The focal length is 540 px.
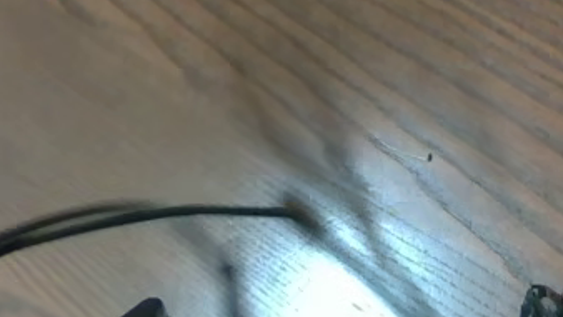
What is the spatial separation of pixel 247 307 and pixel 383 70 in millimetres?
143

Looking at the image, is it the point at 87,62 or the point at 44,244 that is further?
the point at 44,244

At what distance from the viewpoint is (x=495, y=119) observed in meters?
0.211

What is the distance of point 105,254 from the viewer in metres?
0.327

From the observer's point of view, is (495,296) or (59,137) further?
(59,137)

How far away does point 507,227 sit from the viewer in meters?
0.217

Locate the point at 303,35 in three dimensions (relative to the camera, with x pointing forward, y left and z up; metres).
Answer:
(0.243, -0.011, 0.055)

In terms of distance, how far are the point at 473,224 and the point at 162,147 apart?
0.163 meters

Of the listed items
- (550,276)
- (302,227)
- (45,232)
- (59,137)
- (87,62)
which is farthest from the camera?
(45,232)

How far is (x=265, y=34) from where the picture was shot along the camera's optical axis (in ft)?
0.825

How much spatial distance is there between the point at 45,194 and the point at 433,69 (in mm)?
245

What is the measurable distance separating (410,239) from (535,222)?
2.11 inches

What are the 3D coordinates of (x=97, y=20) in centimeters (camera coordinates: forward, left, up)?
(29.5, 9.7, 7.3)

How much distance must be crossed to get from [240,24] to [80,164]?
0.134 m

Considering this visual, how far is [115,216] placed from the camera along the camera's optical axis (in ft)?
1.040

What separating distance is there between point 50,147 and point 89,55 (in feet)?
0.211

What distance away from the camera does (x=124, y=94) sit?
0.297 metres

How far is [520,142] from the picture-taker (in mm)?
208

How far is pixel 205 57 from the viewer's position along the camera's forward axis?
0.269 m

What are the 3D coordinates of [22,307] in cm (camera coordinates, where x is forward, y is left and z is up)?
(37.3, 17.0, -9.8)

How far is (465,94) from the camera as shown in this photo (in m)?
0.215

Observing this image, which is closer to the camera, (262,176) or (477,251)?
(477,251)

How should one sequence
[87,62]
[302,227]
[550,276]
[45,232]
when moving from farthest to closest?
[45,232] > [87,62] > [302,227] > [550,276]
